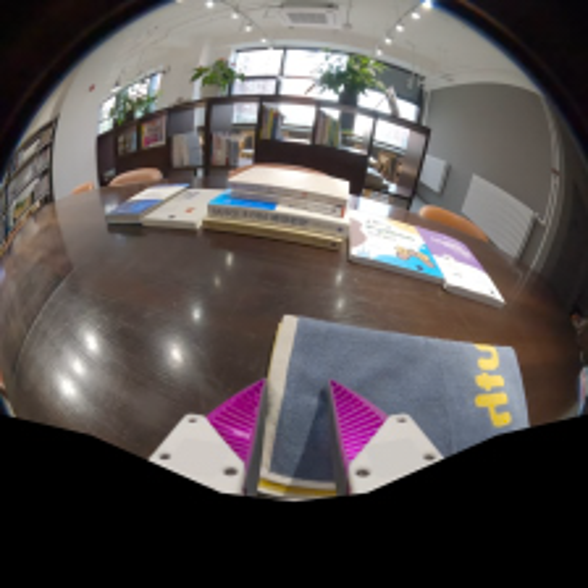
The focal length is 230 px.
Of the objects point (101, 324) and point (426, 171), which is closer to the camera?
point (101, 324)

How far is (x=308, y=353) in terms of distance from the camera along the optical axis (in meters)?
0.210

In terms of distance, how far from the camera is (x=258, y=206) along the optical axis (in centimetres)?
38.1

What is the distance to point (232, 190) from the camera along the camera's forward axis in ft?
1.304

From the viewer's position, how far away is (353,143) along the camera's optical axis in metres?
4.338

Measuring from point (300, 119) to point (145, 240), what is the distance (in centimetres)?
537.6

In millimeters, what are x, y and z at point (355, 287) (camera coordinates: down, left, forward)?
(-8, -87, 320)

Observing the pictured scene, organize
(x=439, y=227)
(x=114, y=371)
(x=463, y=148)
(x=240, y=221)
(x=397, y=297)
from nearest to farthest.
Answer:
(x=114, y=371), (x=397, y=297), (x=240, y=221), (x=439, y=227), (x=463, y=148)

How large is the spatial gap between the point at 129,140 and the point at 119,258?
1.969m

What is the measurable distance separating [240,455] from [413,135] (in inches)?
76.03

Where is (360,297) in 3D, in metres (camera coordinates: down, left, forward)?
(0.006, -0.090, 0.304)

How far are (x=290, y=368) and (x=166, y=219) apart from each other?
0.392m

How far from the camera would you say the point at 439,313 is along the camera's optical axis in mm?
298

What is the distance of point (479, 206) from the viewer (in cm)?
217.5

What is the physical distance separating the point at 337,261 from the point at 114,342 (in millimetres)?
341

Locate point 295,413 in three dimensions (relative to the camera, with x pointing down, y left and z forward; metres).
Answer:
(0.095, -0.001, 0.165)

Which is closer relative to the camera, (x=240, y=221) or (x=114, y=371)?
(x=114, y=371)

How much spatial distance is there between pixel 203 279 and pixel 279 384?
184 millimetres

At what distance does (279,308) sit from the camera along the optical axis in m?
0.271

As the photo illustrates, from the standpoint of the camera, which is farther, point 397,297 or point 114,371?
point 397,297

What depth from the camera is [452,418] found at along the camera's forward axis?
15.9cm

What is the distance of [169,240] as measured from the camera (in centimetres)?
36.3

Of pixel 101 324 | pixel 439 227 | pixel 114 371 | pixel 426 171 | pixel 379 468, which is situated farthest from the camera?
pixel 426 171
